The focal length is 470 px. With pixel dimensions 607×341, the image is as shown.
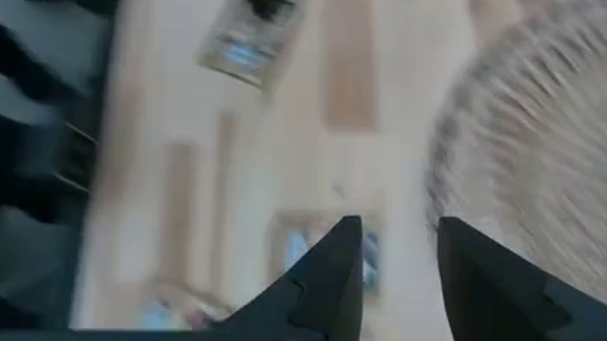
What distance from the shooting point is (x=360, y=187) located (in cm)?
36.3

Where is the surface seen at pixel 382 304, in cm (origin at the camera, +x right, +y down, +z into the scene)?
(5.7, 9.5, 33.1)

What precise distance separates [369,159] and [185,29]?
21.1 centimetres

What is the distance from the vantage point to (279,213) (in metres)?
0.36

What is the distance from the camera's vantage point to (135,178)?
0.39 metres

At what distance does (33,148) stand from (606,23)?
46.7cm

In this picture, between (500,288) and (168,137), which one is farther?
(168,137)

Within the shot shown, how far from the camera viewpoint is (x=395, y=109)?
0.38 m

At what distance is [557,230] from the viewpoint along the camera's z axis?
1.065 feet

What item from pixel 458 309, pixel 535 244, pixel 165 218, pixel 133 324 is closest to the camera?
pixel 458 309

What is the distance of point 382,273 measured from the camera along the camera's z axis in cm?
33.8

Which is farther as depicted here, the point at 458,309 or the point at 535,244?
the point at 535,244

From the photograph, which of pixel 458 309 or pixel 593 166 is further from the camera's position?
pixel 593 166

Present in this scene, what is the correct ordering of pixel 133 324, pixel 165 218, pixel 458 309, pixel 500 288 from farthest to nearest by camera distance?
pixel 165 218 → pixel 133 324 → pixel 458 309 → pixel 500 288

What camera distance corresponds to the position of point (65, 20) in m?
0.46

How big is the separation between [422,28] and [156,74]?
23.8 cm

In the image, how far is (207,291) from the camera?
13.92 inches

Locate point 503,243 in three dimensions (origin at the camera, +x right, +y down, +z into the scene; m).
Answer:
(0.146, 0.053, 0.328)

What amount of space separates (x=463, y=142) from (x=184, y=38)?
26.4 cm

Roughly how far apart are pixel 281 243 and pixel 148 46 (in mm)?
222

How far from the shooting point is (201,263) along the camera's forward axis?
1.186 feet

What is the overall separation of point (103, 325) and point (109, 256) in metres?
0.05

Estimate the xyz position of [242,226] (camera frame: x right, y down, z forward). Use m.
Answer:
(-0.046, 0.042, 0.366)
